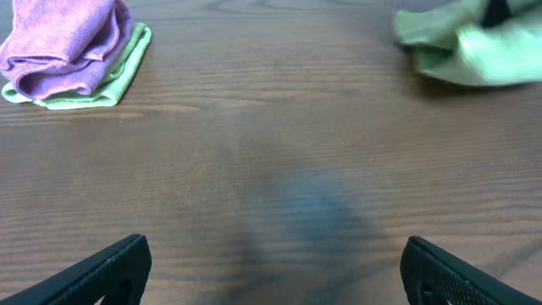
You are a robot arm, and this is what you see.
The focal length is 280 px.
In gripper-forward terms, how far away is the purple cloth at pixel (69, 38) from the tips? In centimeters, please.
21.3 centimeters
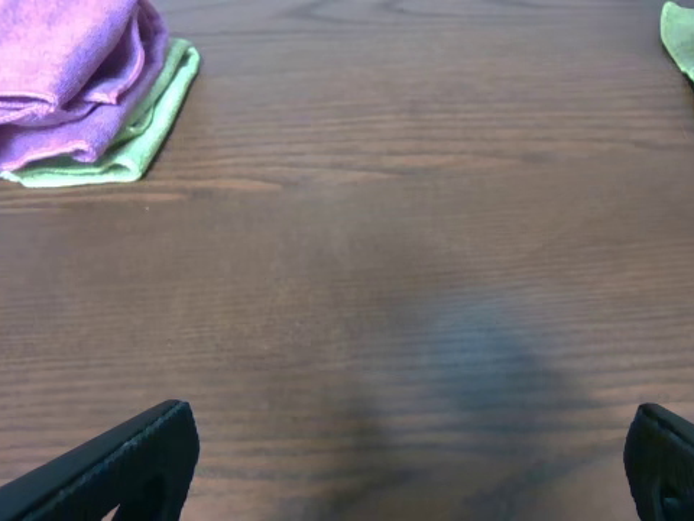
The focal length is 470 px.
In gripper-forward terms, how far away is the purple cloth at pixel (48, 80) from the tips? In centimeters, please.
20.4 centimeters
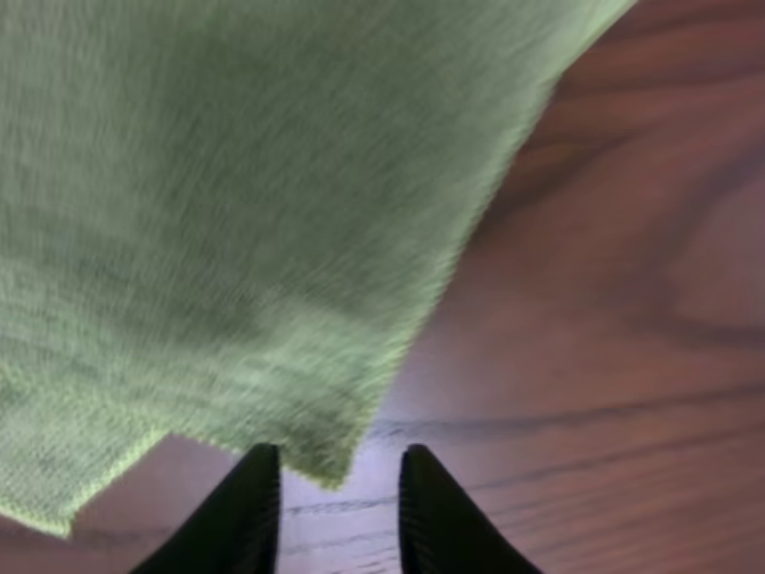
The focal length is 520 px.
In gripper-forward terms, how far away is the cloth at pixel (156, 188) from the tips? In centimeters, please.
4.1 centimeters
